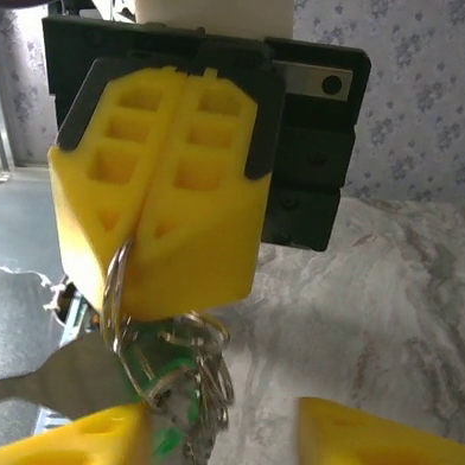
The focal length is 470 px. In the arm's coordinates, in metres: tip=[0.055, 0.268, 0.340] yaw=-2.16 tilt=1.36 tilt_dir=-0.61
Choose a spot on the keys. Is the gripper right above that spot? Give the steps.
Keys: pixel (180, 392)
Going straight down, the gripper lands: below the image
Gap right in the image ≈ -0.010 m
Gap up in the image ≈ 0.013 m
Image right, in the arm's axes = (cos(yaw), sin(yaw)) = (cos(-2.16), sin(-2.16)) = (-0.556, -0.831)
Image up, in the arm's axes = (-sin(yaw), cos(yaw)) = (0.831, -0.556)
Move = gap right * image right + gap up * image up = -0.010 * (-0.556, -0.831) + 0.013 * (0.831, -0.556) = (0.016, 0.001) m
Goal = tip + move = (0.055, 0.268) + (0.016, 0.001) = (0.071, 0.269) m
Length of the move = sqrt(0.016^2 + 0.001^2) = 0.016 m
Lined up (within 0.02 m)? 0.016 < 0.02, so yes
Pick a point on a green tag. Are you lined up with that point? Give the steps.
Green tag: pixel (157, 397)
Going straight down, the gripper lands: below the image
Gap right in the image ≈ -0.014 m
Gap up in the image ≈ 0.011 m
Image right, in the arm's axes = (cos(yaw), sin(yaw)) = (cos(-2.16), sin(-2.16)) = (-0.556, -0.831)
Image up, in the arm's axes = (-sin(yaw), cos(yaw)) = (0.831, -0.556)
Move = gap right * image right + gap up * image up = -0.014 * (-0.556, -0.831) + 0.011 * (0.831, -0.556) = (0.017, 0.006) m
Goal = tip + move = (0.055, 0.268) + (0.017, 0.006) = (0.072, 0.274) m
Length of the move = sqrt(0.017^2 + 0.006^2) = 0.018 m
Lined up (within 0.02 m)? 0.018 < 0.02, so yes
